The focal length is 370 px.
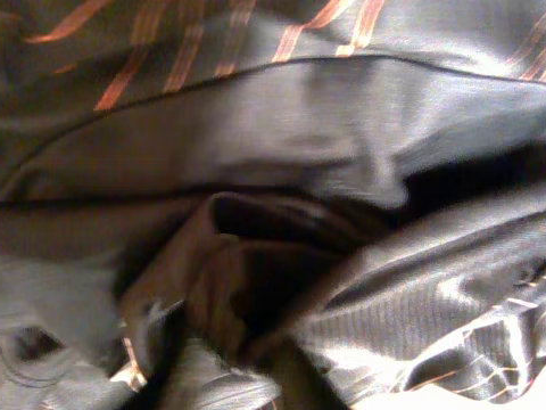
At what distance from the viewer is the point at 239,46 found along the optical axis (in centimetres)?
7.9

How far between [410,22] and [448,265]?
68 mm

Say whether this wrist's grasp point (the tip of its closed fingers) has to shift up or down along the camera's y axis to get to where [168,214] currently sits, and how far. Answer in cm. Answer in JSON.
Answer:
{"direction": "up", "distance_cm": 3.1}

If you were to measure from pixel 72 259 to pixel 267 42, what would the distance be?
0.071 m

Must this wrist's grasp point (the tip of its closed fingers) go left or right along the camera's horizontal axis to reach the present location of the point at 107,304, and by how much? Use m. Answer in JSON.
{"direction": "left", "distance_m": 0.037}

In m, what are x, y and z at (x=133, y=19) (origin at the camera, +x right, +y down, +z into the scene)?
(-0.029, -0.038, 0.074)

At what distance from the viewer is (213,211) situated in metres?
0.098

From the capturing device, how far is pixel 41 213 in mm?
89

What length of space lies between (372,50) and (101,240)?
8.0cm

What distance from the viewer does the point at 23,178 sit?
0.299ft

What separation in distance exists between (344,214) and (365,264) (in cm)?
1.5

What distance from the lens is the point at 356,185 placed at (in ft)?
0.341

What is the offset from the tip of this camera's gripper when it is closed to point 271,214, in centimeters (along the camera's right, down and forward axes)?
(0.9, -3.1, 0.9)

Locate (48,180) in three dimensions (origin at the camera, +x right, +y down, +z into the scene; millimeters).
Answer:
(-59, -6, 92)

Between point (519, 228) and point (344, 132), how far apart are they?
0.061m

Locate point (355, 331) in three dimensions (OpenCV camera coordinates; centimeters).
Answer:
(2.5, 3.9, 11.5)

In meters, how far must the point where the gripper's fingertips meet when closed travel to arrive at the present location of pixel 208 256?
0.022

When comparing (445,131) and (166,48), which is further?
(445,131)

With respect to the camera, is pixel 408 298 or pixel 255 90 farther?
pixel 408 298

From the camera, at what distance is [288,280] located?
10.4 cm

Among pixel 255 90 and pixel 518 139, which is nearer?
pixel 255 90

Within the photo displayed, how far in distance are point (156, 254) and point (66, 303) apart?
0.028 m

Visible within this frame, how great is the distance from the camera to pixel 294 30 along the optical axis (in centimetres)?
7.9

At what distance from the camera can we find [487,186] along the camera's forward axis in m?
0.115

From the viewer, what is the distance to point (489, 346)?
0.166m
